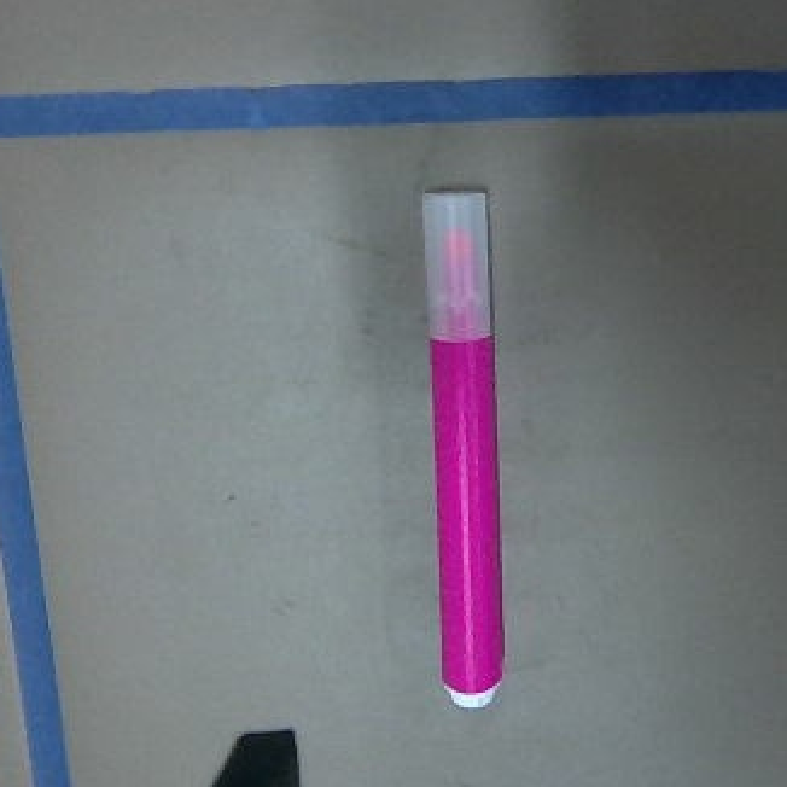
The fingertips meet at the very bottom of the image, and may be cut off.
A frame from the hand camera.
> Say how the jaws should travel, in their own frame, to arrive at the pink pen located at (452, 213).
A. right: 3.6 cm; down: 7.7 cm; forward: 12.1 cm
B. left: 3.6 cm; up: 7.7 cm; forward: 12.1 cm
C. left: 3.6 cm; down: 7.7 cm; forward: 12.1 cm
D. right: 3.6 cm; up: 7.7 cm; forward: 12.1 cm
B.
